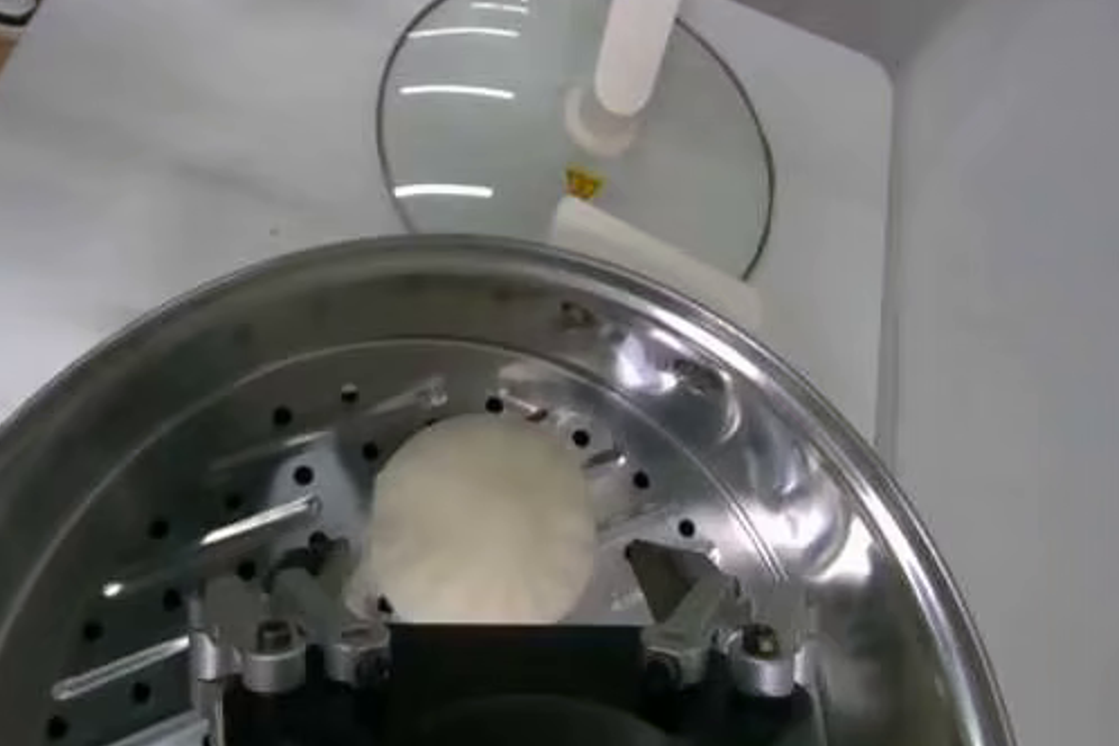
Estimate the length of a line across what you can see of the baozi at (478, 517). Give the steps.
Real size ~ 7.1 cm
Opposite edges: (369, 517), (596, 517)
Size in the image = 596 - 369 = 227 px
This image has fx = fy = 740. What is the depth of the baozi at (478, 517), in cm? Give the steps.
Distance = focal length * real size / size in the image = 740 * 7.1 / 227 = 23.1 cm
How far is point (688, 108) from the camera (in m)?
0.537
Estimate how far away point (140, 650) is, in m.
0.229
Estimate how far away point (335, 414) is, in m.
0.263
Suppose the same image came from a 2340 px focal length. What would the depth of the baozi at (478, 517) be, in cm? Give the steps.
Distance = focal length * real size / size in the image = 2340 * 7.1 / 227 = 73.2 cm
